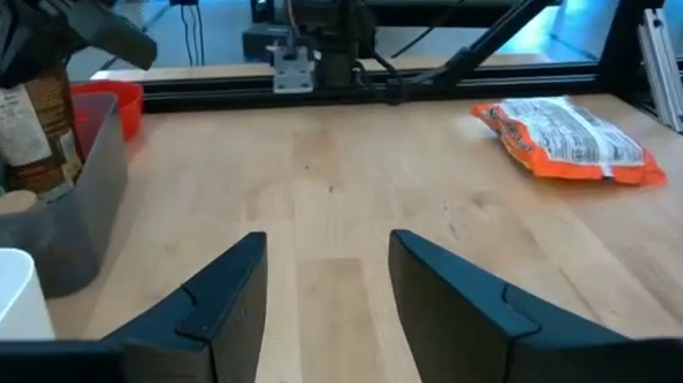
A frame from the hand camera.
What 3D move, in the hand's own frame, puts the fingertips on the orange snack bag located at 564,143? It's 245 mm to the right, 58 mm down and 285 mm forward in the gripper's frame.
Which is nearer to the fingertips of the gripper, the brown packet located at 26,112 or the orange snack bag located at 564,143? The brown packet, it's closer.
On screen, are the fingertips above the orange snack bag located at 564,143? No.
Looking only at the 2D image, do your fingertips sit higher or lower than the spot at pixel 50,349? In the 2D image, the fingertips appear higher than the spot at pixel 50,349.
